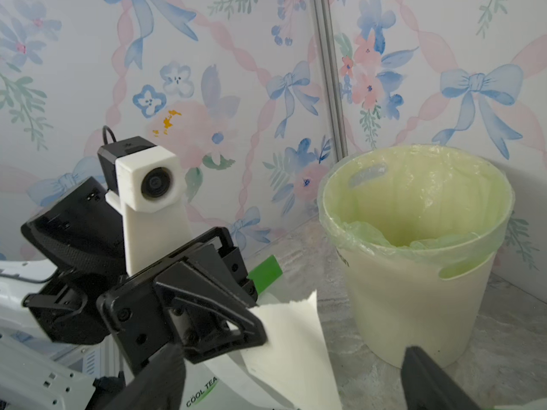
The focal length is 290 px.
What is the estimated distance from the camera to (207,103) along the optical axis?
695mm

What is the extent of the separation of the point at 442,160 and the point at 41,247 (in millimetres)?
551

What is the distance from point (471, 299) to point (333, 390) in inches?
14.21

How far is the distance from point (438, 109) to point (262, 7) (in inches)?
18.07

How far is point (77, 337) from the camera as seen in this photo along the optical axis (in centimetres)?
30.1

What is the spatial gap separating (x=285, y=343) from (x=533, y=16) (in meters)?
0.545

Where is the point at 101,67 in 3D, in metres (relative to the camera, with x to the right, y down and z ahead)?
(-0.329, -0.249, 0.582)

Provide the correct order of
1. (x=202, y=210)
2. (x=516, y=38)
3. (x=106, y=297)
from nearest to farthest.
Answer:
(x=106, y=297) < (x=516, y=38) < (x=202, y=210)

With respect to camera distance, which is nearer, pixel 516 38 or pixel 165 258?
pixel 165 258

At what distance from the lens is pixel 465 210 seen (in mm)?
474

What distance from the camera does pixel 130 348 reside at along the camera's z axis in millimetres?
193

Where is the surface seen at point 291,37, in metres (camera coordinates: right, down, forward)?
(0.049, -0.404, 0.730)

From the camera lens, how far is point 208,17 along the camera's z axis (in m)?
0.630

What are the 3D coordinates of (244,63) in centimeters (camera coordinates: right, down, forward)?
(-6.9, -32.3, 70.0)

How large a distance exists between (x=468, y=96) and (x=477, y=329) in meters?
0.414

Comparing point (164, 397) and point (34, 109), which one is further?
point (34, 109)

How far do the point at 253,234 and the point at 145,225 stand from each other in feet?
2.323

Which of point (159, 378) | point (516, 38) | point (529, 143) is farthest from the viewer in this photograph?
point (529, 143)

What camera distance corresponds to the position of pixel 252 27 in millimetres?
679

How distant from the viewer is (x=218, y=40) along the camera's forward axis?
0.655m

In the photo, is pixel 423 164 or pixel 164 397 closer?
pixel 164 397

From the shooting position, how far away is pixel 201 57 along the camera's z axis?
0.652m

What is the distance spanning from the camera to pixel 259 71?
72.5 cm
